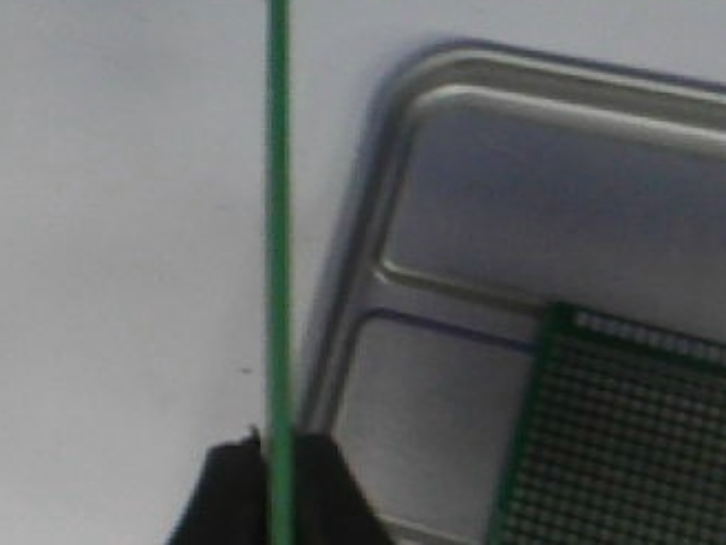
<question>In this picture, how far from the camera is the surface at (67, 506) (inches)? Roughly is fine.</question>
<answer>Roughly 8 inches.</answer>
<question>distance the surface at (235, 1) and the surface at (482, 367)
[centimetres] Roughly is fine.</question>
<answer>They're about 9 centimetres apart.</answer>
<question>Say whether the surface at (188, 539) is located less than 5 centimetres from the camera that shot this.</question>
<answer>No.</answer>
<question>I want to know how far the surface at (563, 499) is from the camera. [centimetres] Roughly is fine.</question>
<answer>The camera is 20 centimetres from the surface at (563, 499).</answer>
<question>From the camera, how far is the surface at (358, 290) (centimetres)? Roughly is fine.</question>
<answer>I'd say 21 centimetres.</answer>
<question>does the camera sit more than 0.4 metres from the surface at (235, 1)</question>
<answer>No.</answer>
